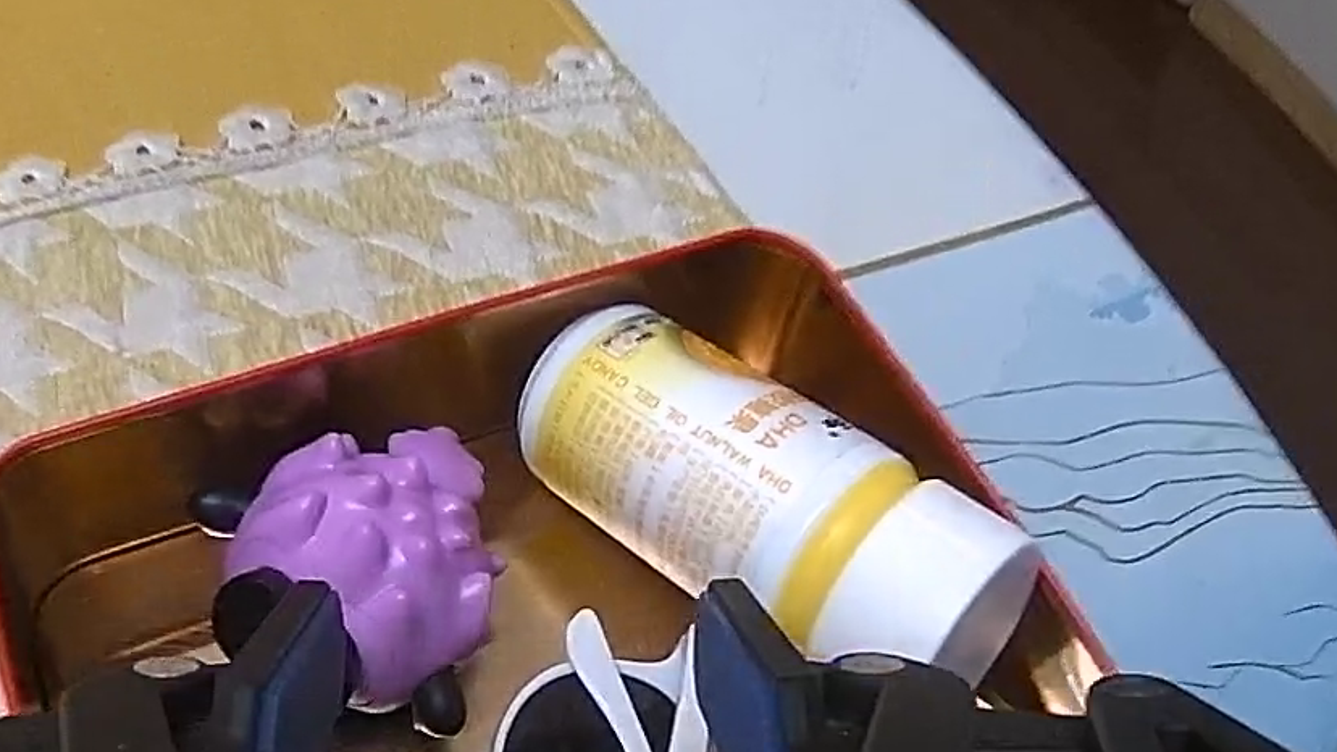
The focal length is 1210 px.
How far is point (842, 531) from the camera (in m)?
0.204
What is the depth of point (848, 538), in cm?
20.3
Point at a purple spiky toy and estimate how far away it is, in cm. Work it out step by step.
Location: (383, 530)
Edges: (287, 455), (483, 642)
Span in the image = √((483 − 287)² + (642 − 455)²) = 271 px
Actual span ≈ 5.1 cm
Depth = focal length × actual span ÷ span in the image = 1210 × 5.1 ÷ 271 = 22.8 cm
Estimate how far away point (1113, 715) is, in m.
0.087
